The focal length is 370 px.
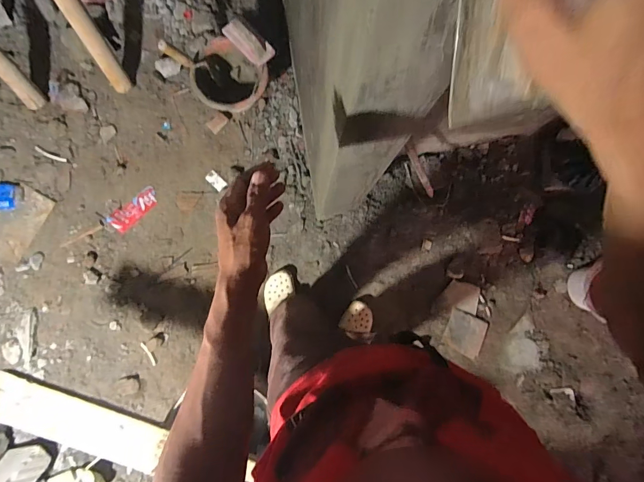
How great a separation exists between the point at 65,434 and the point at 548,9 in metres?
1.208

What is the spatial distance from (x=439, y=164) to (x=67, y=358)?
4.735ft

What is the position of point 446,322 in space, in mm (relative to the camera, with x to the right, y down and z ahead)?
(453, 295, 1338)

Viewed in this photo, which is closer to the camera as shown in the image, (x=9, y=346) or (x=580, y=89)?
(x=580, y=89)

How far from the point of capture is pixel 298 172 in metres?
1.340

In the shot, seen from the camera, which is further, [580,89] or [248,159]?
[248,159]

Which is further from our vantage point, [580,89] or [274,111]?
[274,111]

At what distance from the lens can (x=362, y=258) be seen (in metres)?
1.351

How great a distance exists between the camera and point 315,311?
132.3 centimetres

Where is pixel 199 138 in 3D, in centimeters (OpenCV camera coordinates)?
(-44.2, -37.4, 135.3)

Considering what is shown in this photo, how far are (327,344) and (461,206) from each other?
742 millimetres

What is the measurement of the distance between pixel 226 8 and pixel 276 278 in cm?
101.3

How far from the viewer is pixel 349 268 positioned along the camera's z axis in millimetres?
1345

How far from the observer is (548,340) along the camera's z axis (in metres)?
1.303

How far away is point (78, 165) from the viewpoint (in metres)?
1.290

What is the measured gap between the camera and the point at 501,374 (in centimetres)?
128.1

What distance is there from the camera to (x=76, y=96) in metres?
1.301

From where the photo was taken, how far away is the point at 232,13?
1369 millimetres

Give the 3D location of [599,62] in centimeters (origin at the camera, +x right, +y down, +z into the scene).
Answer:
(10.8, -6.9, 14.0)

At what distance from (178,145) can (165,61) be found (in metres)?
0.306

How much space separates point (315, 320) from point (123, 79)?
3.509 ft
